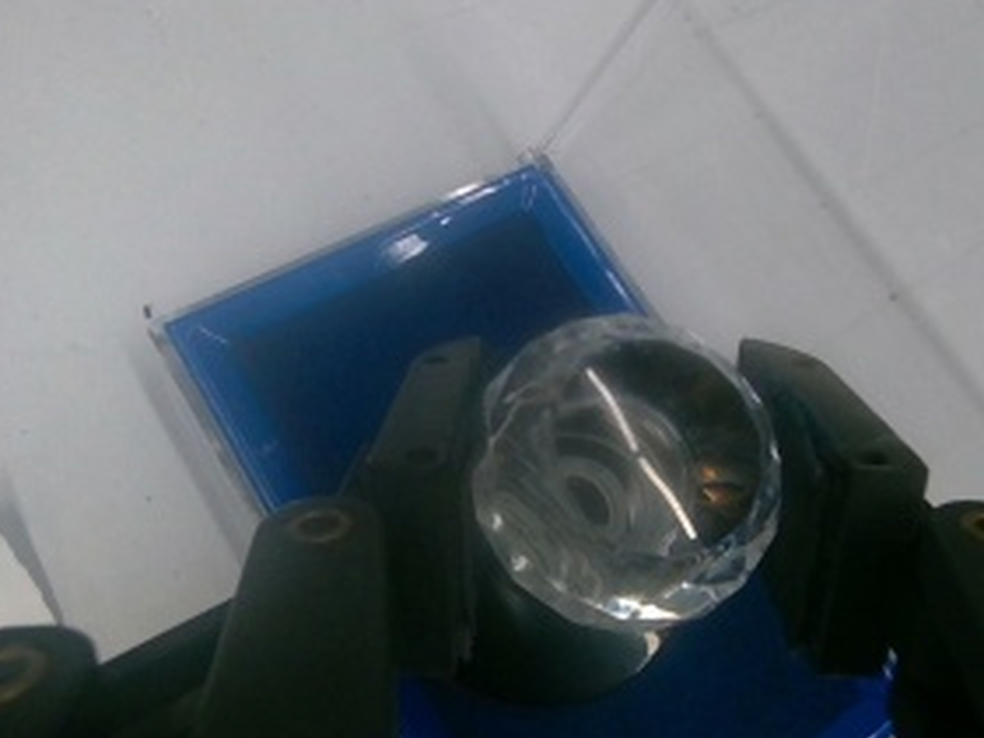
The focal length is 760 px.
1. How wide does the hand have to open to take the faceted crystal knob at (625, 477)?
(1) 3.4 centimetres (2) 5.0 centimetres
1
